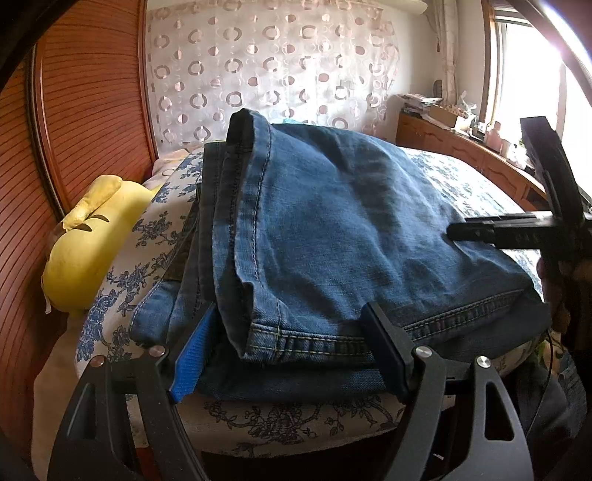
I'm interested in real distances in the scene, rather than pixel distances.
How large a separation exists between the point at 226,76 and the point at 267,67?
0.337 meters

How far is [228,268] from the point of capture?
0.112 meters

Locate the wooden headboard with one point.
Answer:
(85,111)

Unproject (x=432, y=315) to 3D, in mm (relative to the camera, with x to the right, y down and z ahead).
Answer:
(80, 37, 106)

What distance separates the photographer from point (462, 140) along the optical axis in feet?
3.804

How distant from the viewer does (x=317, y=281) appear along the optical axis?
11.5 cm

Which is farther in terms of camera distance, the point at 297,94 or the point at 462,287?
the point at 297,94

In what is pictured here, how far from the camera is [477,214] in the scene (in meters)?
0.242

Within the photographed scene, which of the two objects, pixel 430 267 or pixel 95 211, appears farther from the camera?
pixel 95 211

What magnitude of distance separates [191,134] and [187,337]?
6.850ft

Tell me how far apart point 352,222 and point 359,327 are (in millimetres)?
68

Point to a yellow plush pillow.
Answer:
(89, 244)

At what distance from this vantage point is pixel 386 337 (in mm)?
78

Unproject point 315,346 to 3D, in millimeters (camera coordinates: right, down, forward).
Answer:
(11, 43, 94)

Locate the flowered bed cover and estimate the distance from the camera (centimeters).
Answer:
(122, 281), 14.9 centimeters

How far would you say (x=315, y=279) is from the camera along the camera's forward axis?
0.379 feet

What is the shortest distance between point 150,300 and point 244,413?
83 mm

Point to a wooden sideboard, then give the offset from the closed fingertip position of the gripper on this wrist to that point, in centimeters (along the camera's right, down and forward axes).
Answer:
(463, 148), offset (124.5, -75.6, 104.5)

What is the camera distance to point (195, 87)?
143.1cm

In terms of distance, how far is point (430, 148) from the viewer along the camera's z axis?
1.509 m

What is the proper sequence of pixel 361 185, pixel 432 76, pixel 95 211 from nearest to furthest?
pixel 361 185 → pixel 95 211 → pixel 432 76
